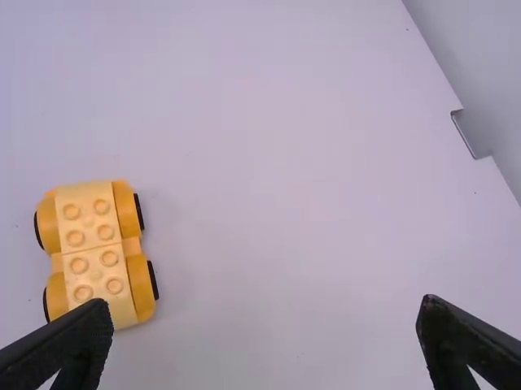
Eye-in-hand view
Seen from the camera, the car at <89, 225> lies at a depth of 18.4 cm.
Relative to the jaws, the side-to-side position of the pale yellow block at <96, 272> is 9.3 cm to the left.
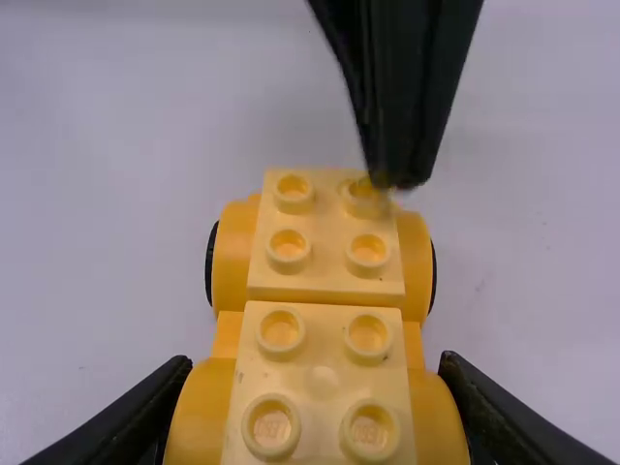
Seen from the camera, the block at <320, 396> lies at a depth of 6.5 cm.
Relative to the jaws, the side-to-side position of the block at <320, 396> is 0.1 cm to the right.
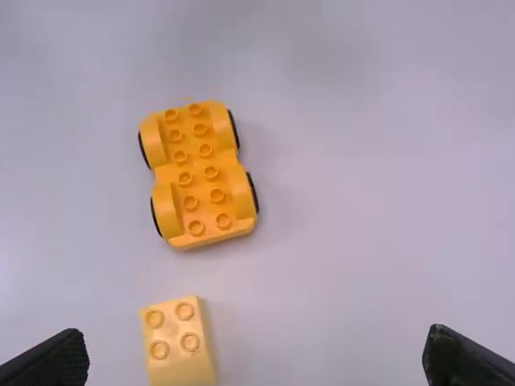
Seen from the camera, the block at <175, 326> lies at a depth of 18.2 cm.
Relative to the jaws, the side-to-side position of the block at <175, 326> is 4.0 cm to the left.
